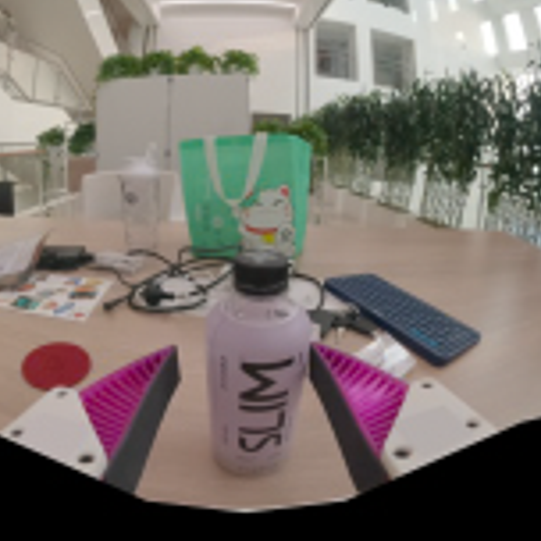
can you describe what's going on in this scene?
a gripper with pink-lined fingers is positioned around a bottle on a wooden-looking table. other things like a bag, a keyboard, some tangled cables and a sheet of stickers or pictures are spread around it. behind the table there are lots of green plants in a bright indoor space.
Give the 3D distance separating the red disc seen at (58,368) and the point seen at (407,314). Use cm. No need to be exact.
about 48 centimeters
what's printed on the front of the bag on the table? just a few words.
a white cartoon cat
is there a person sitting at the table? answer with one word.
no
